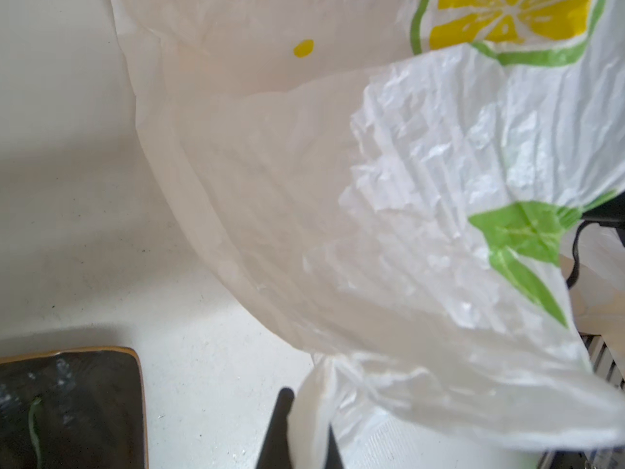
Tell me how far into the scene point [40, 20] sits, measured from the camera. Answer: 24 centimetres
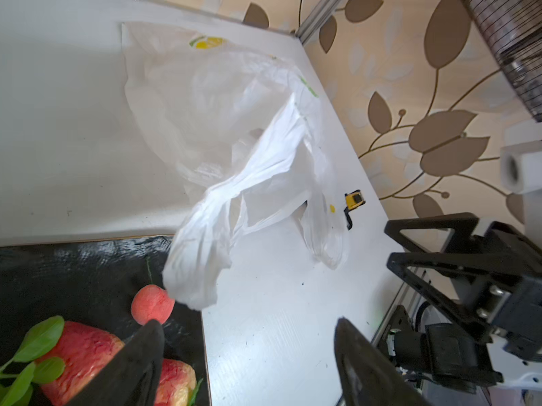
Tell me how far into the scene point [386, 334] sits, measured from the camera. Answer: 48 centimetres
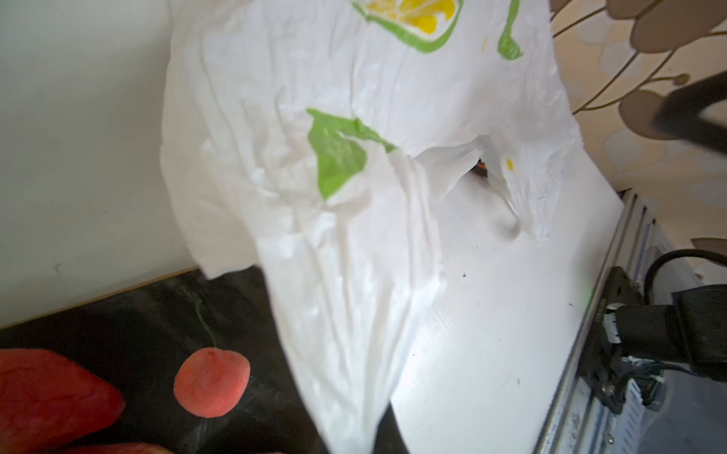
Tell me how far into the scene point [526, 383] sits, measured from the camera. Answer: 28 centimetres
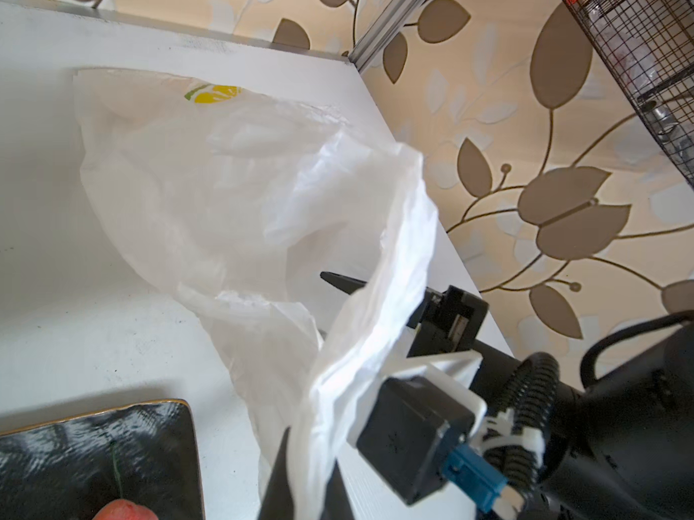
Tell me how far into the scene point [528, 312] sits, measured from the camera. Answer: 71 centimetres
